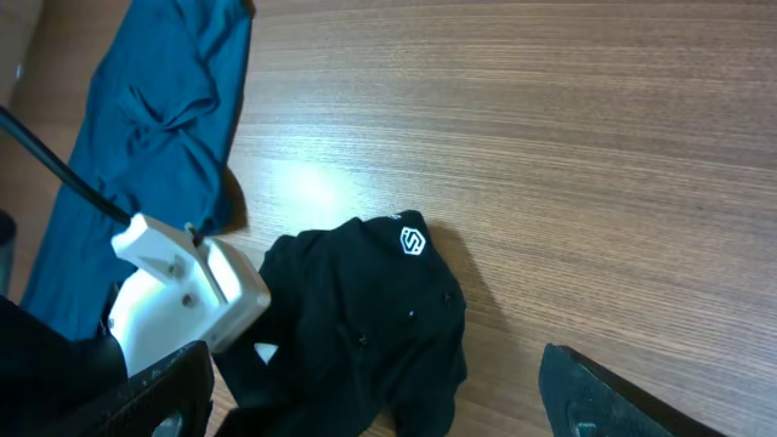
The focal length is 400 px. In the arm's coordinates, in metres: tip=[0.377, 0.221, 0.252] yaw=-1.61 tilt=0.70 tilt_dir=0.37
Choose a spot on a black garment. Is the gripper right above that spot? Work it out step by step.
Black garment: at (362, 319)
Going straight down, the gripper lands at: (481, 316)
Error right in the image ≈ -0.075 m
Error up in the image ≈ 0.000 m
Image right, in the arm's axes = (cos(yaw), sin(yaw)) = (cos(-1.61), sin(-1.61)) = (-0.039, -0.999)
Image up, in the arm's axes = (-sin(yaw), cos(yaw)) = (0.999, -0.039)
Move = error right × image right + error up × image up = -0.075 × (-0.039, -0.999) + 0.000 × (0.999, -0.039) = (0.003, 0.075) m
New position = tip + move = (0.377, 0.221) + (0.003, 0.075) = (0.380, 0.296) m
Length of the move = √(0.003² + 0.075²) = 0.075 m
Lined up (within 0.02 m)? 0.075 ≥ 0.02, so no
